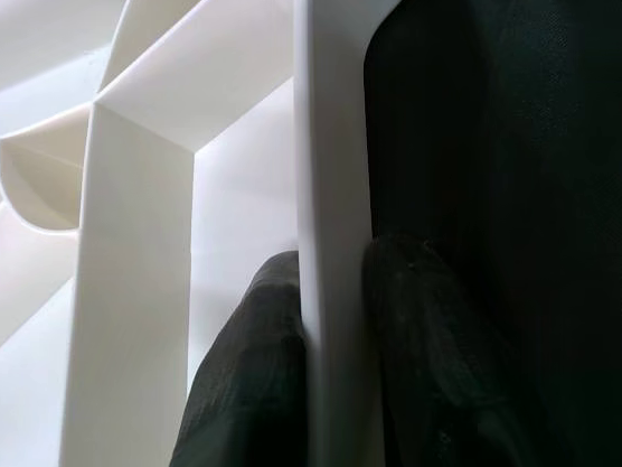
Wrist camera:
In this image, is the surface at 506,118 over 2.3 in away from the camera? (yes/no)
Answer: yes
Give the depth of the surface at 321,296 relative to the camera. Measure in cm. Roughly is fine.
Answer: It's roughly 7 cm from the lens.
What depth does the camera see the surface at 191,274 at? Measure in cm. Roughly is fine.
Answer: 14 cm.
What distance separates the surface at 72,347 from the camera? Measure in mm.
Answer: It's about 103 mm away.
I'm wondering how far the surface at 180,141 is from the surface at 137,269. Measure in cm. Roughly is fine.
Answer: 5 cm
